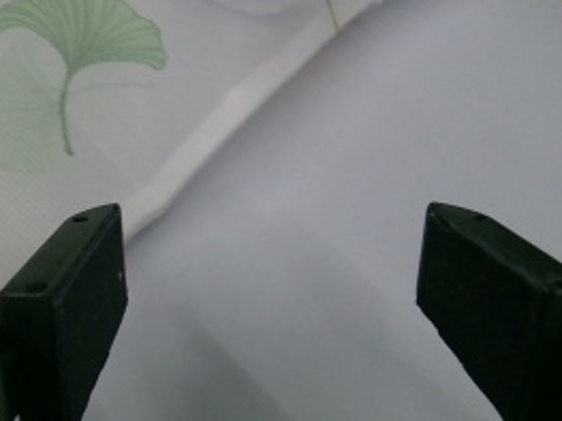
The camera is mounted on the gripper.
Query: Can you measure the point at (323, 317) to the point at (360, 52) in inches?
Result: Approx. 5.8 inches.
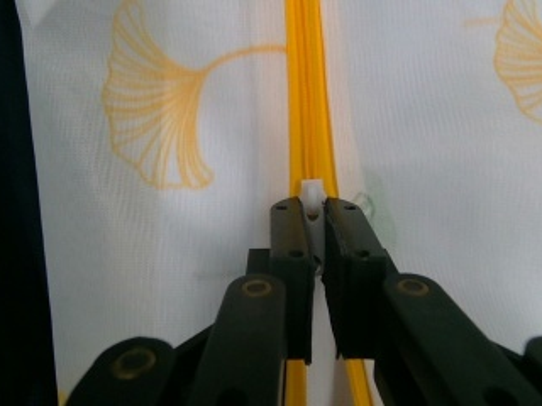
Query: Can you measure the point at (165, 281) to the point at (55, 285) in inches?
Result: Approx. 1.2 inches.
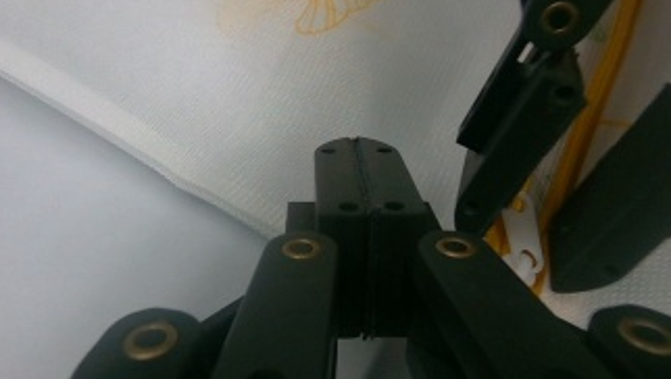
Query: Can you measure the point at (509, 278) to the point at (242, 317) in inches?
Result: Approx. 1.5 inches.
